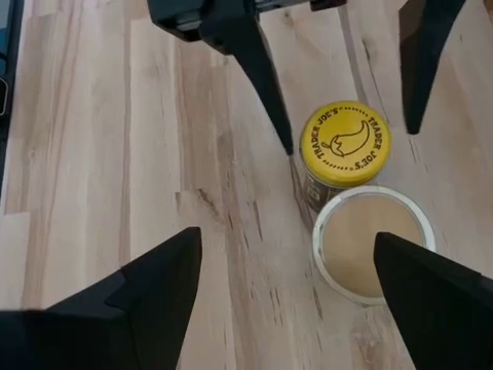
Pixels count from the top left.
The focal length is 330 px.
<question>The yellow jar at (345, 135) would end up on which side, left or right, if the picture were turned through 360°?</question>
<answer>right</answer>
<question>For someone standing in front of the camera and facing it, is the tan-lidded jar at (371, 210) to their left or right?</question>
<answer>left</answer>
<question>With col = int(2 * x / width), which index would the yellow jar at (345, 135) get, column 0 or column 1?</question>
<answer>column 1</answer>
